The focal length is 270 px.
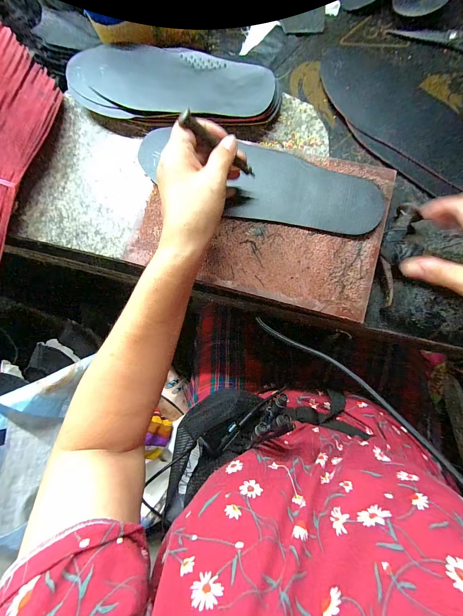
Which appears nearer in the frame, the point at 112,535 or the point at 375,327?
the point at 112,535

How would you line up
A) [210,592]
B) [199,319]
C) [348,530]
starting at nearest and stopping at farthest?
[210,592] → [348,530] → [199,319]

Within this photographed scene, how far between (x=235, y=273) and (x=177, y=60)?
0.286 m

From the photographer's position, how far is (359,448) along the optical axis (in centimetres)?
27.8

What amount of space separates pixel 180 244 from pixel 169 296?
0.160 feet

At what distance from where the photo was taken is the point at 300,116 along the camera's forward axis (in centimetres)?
34.6

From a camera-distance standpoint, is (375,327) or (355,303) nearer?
(355,303)

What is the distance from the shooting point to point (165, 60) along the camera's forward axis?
0.338 m

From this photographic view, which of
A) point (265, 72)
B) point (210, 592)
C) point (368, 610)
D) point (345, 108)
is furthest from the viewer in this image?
point (345, 108)

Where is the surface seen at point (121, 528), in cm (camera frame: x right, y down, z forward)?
(-7.8, 15.5, 18.7)

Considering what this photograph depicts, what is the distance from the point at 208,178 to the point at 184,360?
0.406 metres

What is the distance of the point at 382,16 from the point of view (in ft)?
1.224

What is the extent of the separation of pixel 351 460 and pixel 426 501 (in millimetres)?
66

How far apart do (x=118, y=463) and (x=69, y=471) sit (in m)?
0.038

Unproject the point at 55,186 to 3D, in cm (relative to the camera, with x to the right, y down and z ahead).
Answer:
(-24.0, -16.6, 36.3)

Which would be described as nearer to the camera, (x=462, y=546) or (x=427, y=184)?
(x=462, y=546)

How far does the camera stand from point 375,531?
0.184 metres

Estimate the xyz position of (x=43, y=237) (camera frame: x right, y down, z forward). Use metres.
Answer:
(-0.250, -0.094, 0.354)

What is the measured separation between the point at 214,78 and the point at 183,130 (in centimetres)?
15.3

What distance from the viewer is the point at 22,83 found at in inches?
13.67

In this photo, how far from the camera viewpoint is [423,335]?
0.311 metres

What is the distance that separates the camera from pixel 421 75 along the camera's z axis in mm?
356

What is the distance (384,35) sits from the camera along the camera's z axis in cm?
37.2
